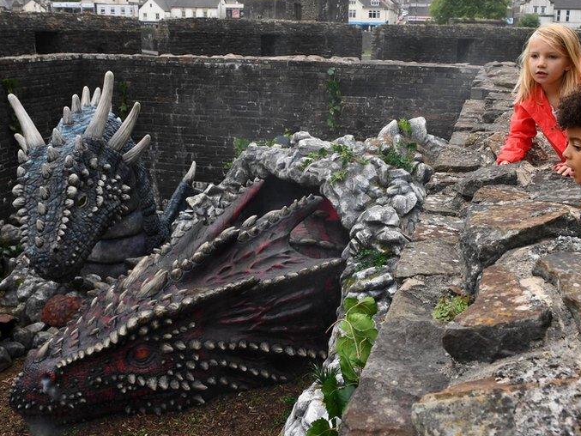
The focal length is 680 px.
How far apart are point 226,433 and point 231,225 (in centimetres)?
164

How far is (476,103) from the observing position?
25.3ft

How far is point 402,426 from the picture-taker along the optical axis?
1.82 m

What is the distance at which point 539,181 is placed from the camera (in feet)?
11.2

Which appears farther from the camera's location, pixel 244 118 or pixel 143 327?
pixel 244 118

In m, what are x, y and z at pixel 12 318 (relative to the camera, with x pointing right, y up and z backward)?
(-2.84, -1.03, -7.13)

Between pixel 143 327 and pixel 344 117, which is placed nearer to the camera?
pixel 143 327

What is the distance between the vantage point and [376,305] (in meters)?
3.22

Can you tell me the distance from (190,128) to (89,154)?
5481 mm

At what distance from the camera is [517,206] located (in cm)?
280

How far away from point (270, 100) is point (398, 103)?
202 centimetres

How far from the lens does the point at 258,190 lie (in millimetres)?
5667

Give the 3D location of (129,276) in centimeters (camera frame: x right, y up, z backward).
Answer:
(-116, -42, -500)

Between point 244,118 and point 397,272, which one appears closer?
point 397,272

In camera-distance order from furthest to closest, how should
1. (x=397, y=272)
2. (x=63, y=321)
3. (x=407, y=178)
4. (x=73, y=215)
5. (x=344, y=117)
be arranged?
(x=344, y=117), (x=63, y=321), (x=73, y=215), (x=407, y=178), (x=397, y=272)

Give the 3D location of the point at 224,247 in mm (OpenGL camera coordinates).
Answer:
(-472, -212, -4933)

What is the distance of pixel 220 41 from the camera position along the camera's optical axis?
583 inches

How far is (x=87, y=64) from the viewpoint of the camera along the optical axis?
11.4 metres

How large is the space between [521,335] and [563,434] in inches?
17.1

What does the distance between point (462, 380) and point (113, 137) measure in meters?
5.10

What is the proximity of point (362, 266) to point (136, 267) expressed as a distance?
1952 millimetres

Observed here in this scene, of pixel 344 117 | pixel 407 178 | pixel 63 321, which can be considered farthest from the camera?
pixel 344 117

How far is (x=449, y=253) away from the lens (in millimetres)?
3023
